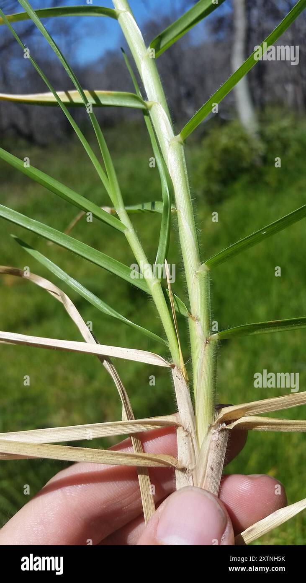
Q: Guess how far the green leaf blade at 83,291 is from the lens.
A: Its depth is about 14.0 cm.
